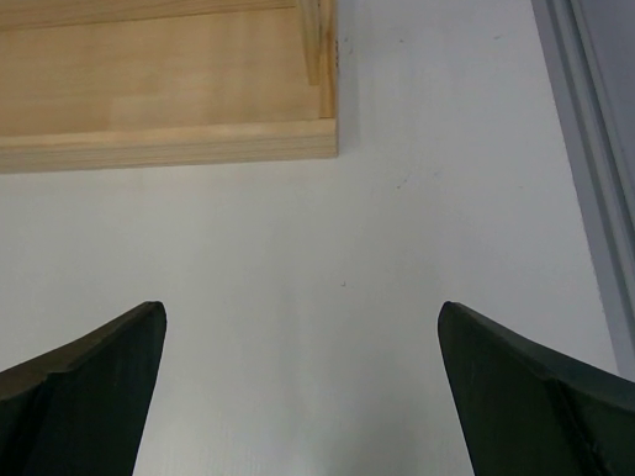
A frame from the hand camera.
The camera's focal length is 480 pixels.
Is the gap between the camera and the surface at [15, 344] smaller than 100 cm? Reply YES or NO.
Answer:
YES.
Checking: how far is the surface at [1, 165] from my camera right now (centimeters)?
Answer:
About 54.4 cm.
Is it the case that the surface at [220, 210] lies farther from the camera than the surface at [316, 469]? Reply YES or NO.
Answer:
YES.
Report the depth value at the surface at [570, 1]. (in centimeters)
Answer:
About 62.3 cm.
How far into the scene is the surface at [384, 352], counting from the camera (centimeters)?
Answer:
About 45.0 cm.
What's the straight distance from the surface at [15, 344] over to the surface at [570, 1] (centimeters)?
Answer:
About 76.4 cm.
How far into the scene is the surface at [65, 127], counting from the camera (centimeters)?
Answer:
About 57.3 cm.
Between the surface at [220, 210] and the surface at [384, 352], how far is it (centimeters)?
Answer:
About 22.7 cm.
